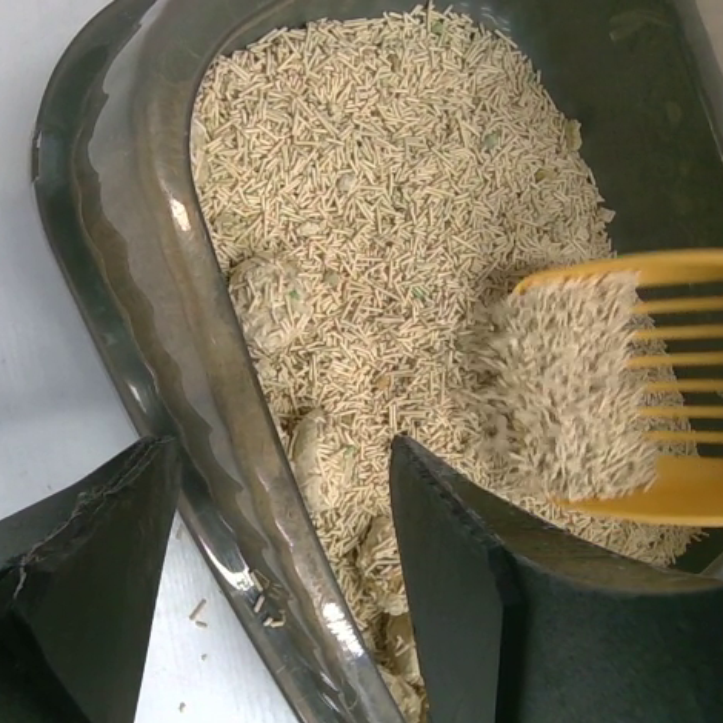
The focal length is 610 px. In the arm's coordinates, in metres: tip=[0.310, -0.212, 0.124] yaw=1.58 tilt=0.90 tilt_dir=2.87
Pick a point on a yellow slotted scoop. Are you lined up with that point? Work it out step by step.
Yellow slotted scoop: at (717, 269)
Going straight down, the gripper lands at: (267, 443)
Offset right in the picture ≈ 0.190 m
Offset up in the picture ≈ 0.058 m
Picture right, in the arm's axes = (cos(yaw), sin(yaw)) = (cos(1.58), sin(1.58)) = (-0.009, 1.000)
Picture up, in the arm's axes = (-sin(yaw), cos(yaw)) = (-1.000, -0.009)
Move = offset right * picture right + offset up * picture up = 0.190 * (-0.009, 1.000) + 0.058 * (-1.000, -0.009) = (-0.060, 0.189) m
Goal = tip + move = (0.310, -0.212) + (-0.060, 0.189) = (0.250, -0.023) m
Length of the move = sqrt((-0.060)^2 + 0.189^2) = 0.198 m
Lined up (within 0.02 m)? 0.198 >= 0.02, so no
